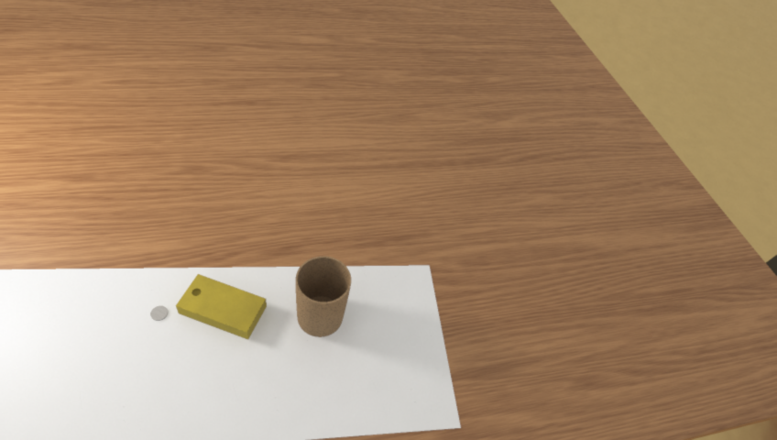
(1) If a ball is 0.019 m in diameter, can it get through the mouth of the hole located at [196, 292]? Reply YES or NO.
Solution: NO
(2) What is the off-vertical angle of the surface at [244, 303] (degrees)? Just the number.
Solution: 90
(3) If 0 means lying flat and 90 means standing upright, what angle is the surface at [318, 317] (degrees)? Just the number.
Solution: 88
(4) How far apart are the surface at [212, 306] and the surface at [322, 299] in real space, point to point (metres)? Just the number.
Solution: 0.145
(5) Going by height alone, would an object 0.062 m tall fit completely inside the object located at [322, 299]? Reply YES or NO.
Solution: YES
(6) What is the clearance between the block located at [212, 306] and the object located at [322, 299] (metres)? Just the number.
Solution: 0.042
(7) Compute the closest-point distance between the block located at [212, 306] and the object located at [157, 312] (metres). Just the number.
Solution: 0.013
